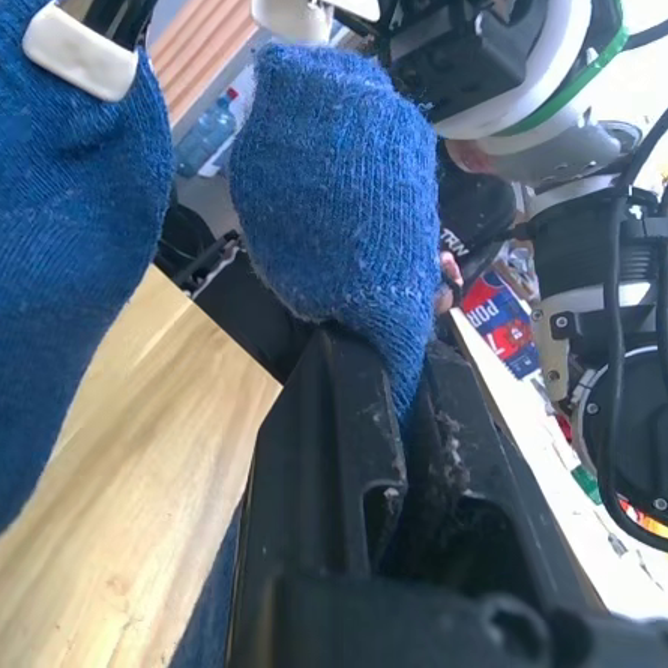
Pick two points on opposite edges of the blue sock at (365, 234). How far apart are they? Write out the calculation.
Physical size: about 3.0 cm
Edges: (245, 234), (439, 234)
Apparent size = 439 - 245 = 194 px
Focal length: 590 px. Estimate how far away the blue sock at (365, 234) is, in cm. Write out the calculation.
Depth = focal length * physical size / apparent size = 590 * 3.0 / 194 = 9.1 cm
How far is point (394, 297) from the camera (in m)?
0.081
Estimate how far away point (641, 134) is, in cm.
23.2
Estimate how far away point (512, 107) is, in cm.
18.2
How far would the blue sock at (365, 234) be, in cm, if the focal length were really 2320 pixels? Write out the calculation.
Depth = focal length * physical size / apparent size = 2320 * 3.0 / 194 = 35.9 cm
